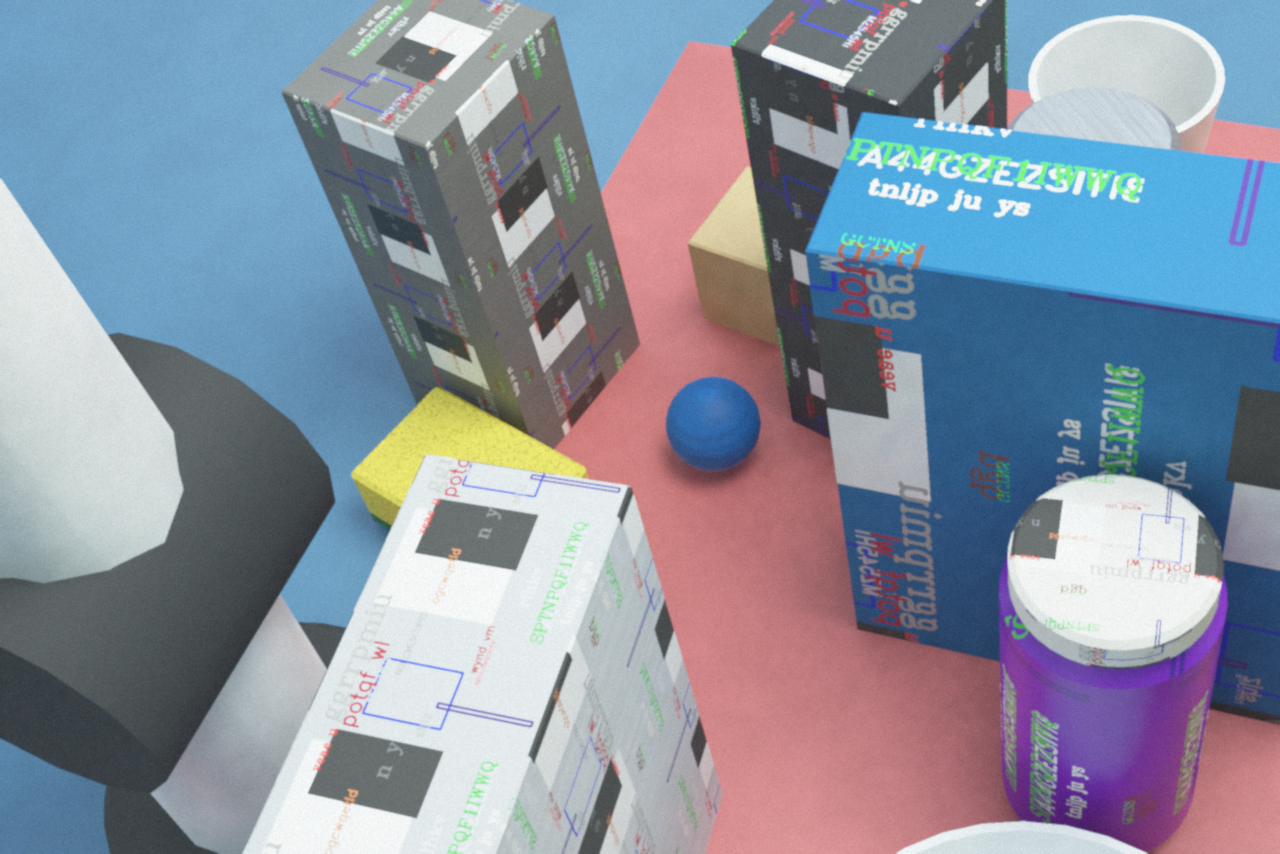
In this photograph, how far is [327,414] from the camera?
794 mm

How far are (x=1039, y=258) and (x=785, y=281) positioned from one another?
0.609ft

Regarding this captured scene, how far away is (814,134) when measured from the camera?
58.9 cm

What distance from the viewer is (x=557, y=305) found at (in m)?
0.715

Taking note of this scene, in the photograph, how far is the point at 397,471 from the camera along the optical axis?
0.719 meters

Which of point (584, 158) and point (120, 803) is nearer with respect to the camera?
point (120, 803)

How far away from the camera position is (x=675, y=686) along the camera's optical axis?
561 mm

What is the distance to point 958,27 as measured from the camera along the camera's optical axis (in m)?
0.567

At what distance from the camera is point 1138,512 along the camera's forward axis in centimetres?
51.6

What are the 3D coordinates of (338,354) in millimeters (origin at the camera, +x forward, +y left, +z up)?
(816, 142, 34)

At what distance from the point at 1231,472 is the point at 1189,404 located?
0.106 feet

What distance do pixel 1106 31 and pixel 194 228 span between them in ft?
1.500

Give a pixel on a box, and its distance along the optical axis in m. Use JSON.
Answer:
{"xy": [471, 205], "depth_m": 0.641}

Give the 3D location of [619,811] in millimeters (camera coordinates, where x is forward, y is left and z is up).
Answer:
(522, 6, -116)

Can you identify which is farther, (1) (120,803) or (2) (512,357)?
(2) (512,357)

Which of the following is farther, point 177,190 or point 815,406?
point 177,190

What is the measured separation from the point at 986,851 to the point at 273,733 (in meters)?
0.239

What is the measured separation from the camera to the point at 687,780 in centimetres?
59.2
